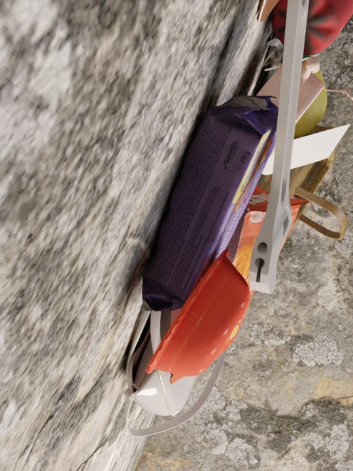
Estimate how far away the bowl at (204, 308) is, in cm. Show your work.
Edges: (226, 252), (148, 373)
True size: about 12.9 cm
Size in pixels = sqrt((226 - 148)^2 + (373 - 252)^2) = 144 px
Focal length: about 600 px
Distance = focal length * true size / size in pixels = 600 * 12.9 / 144 = 53.8 cm
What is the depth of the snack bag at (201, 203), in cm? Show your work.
Edges: (250, 95), (165, 311)
True size: about 20.6 cm
Size in pixels = sqrt((250 - 165)^2 + (311 - 95)^2) = 232 px
Distance = focal length * true size / size in pixels = 600 * 20.6 / 232 = 53.3 cm
